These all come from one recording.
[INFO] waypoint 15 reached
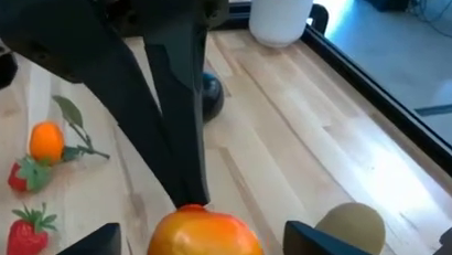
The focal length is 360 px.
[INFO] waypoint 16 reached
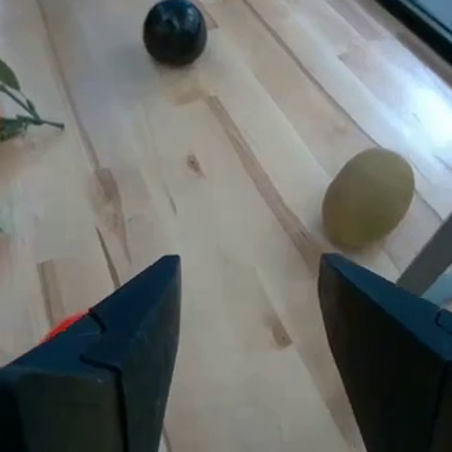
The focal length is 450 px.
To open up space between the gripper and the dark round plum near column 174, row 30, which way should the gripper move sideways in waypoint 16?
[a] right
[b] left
[a] right
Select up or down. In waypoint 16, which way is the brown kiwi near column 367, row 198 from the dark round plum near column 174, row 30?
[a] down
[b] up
[a] down
